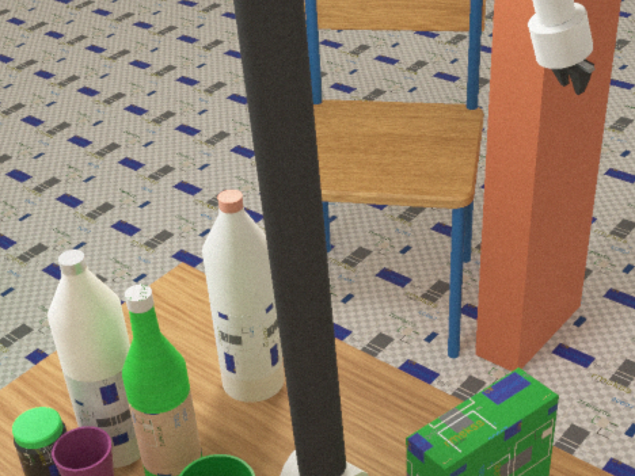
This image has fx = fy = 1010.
(1) Straight-line distance, the spot at [113, 271] to the box located at [478, 471] (meters)?
Solution: approximately 1.9 meters
(2) Straight-line distance, the spot at [25, 336] to the jar located at [38, 448] (meters)?
Solution: approximately 1.4 meters
(3) Straight-line distance, the spot at [331, 440] to the spot at [285, 412] (meters)?
Solution: approximately 0.3 meters
(4) Straight-line distance, the spot at [229, 296] to the spot at [247, 468] (meters)?
Solution: approximately 0.2 meters
(5) By how much does the camera's distance to the spot at [229, 296] exceed its distance to the box located at [478, 471] (meters)?
Solution: approximately 0.2 meters
(6) What is the distance between the camera and the jar located at [38, 448] (meters)?
Solution: approximately 1.2 meters
